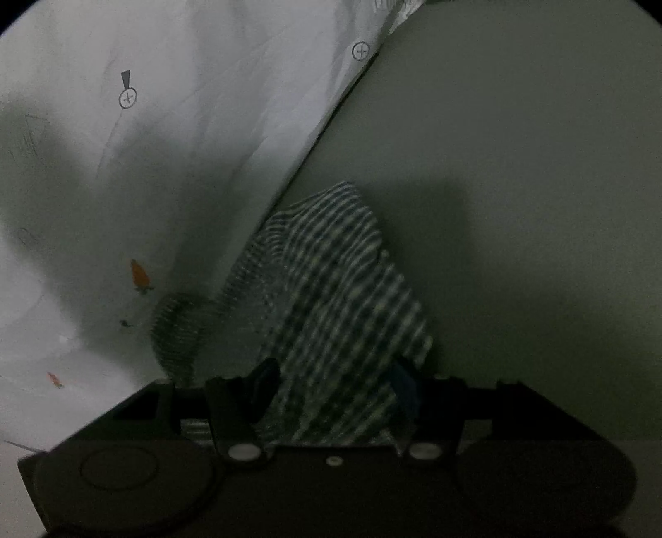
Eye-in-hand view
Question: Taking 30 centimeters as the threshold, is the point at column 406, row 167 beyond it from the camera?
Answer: no

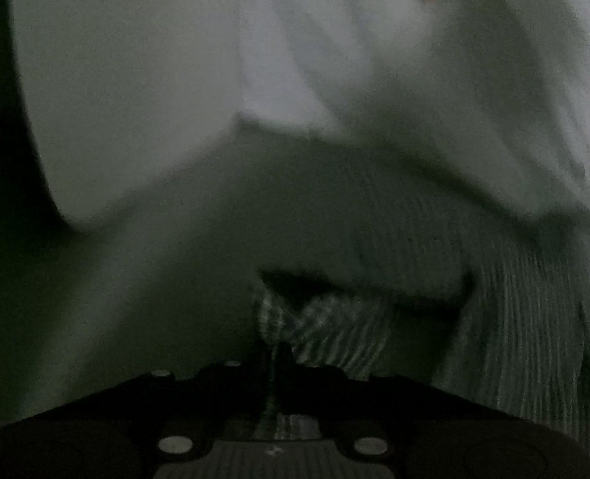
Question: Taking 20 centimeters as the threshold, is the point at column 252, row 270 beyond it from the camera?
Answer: yes

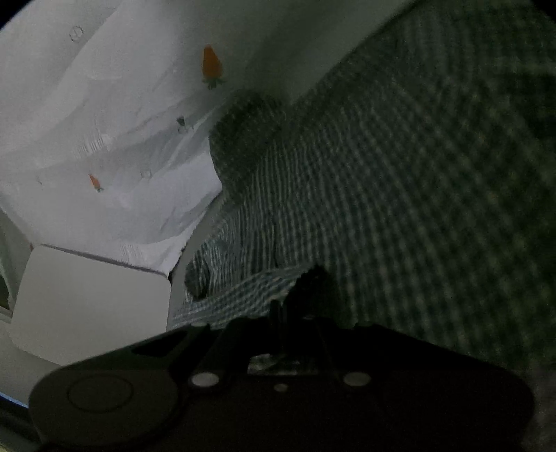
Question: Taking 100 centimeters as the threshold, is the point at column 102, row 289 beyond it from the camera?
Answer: no

